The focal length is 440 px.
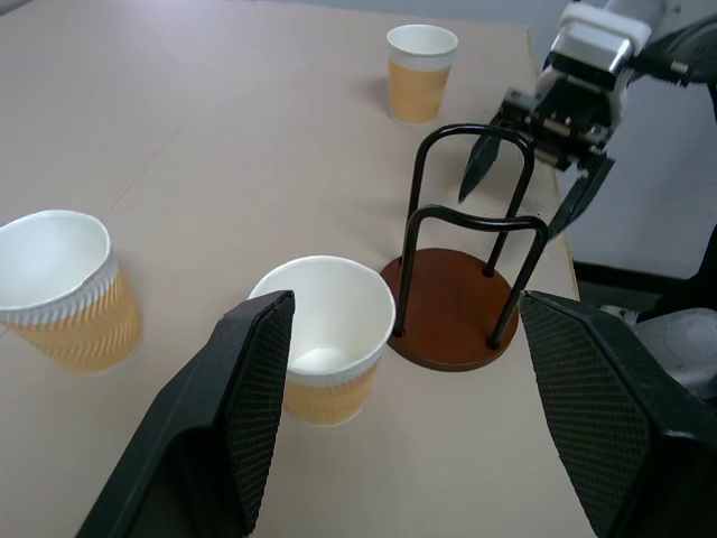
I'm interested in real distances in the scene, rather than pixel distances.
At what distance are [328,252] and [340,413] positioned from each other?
0.141 metres

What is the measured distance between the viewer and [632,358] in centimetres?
6.9

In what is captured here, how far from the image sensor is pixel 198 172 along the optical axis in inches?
16.08

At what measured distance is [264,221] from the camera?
0.368m

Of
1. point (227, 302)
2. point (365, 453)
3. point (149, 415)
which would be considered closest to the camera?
point (149, 415)

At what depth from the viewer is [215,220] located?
0.368 m

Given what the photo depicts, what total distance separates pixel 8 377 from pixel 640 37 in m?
0.420

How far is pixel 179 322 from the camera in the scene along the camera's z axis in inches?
12.00

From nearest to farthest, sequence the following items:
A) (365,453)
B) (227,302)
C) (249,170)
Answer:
1. (365,453)
2. (227,302)
3. (249,170)

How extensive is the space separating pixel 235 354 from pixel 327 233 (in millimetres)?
293

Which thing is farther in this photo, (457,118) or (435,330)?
(457,118)

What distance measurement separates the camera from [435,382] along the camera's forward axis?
0.912 ft

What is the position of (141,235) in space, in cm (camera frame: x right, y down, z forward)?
(-17.5, -2.9, 35.5)

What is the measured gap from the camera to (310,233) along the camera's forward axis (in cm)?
36.0

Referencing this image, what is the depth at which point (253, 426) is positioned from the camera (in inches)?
2.86

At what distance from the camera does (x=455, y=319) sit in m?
0.296

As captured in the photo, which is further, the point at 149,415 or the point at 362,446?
the point at 362,446

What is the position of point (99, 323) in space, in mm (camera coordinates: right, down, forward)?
(-142, 29, 240)

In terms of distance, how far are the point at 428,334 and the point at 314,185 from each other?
18.3 centimetres

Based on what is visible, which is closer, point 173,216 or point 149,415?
point 149,415

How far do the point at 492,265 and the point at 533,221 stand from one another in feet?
0.356

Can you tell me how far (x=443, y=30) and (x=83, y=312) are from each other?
410 millimetres

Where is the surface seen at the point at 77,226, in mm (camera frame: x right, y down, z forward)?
(-163, -26, 254)
